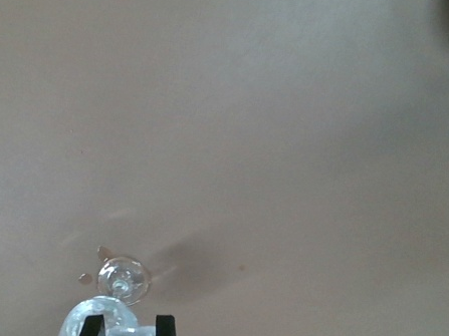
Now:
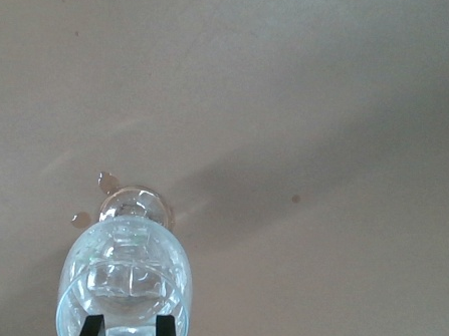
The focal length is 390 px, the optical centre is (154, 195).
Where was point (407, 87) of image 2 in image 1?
[325, 189]
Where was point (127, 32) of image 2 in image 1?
[116, 150]
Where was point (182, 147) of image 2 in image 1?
[156, 230]
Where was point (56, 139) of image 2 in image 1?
[68, 223]
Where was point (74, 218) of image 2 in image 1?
[81, 277]
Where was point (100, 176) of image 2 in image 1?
[99, 248]
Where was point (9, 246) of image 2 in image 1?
[35, 295]
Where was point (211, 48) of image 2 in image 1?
[176, 161]
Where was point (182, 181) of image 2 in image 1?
[157, 253]
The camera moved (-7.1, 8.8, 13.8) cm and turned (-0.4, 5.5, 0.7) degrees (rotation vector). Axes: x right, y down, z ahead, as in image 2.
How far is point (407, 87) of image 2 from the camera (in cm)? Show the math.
Match in image 1: (325, 189)
Lens distortion: small
Without the rotation = (325, 189) rotated by (0.4, -5.5, -0.7) degrees = (282, 185)
Shift in x = 282 - 407 = -125 px
Pixels from centre = 282 - 154 = 128 px
Depth = (focal length * move right - pixels from centre * move ahead) / shift = (390 * (-7.1) - 128 * 13.8) / (-125) = (-2769 - 1766.4) / (-125) = -4535.4 / (-125) = 36.3 cm
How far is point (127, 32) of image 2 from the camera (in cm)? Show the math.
Match in image 1: (116, 150)
Lens distortion: small
Without the rotation = (116, 150) rotated by (0.4, -5.5, -0.7) degrees = (77, 147)
Shift in y = 147 - 32 = 115 px
Pixels from centre = 147 - 195 = -48 px
Depth = (focal length * move down - pixels from centre * move ahead) / shift = (390 * 8.8 - (-48) * 13.8) / 115 = (3432 - (-662.4)) / 115 = 4094.4 / 115 = 35.6 cm
